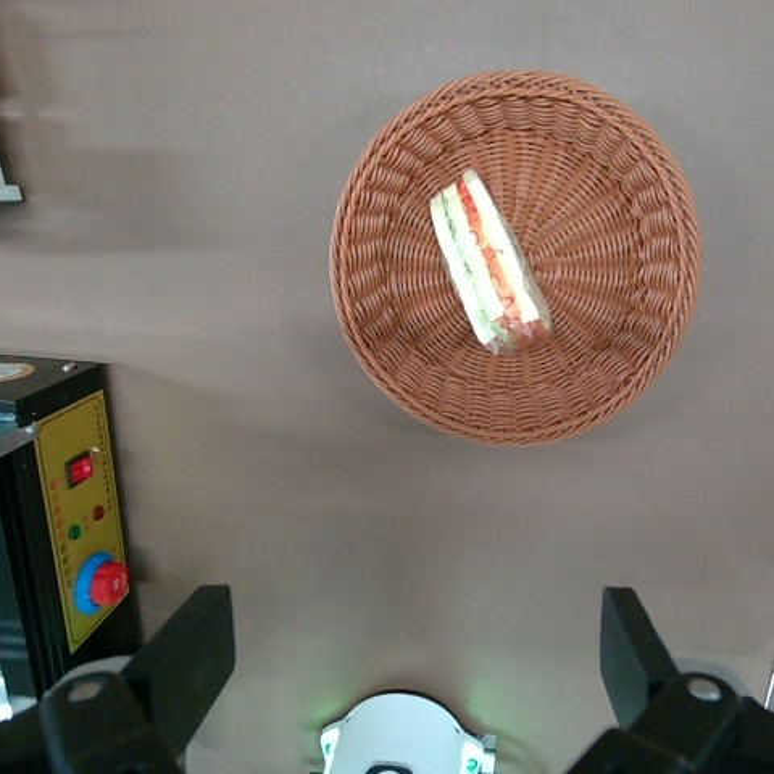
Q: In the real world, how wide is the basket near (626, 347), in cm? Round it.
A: 29 centimeters.
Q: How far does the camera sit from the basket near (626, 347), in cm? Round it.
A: 54 centimeters.
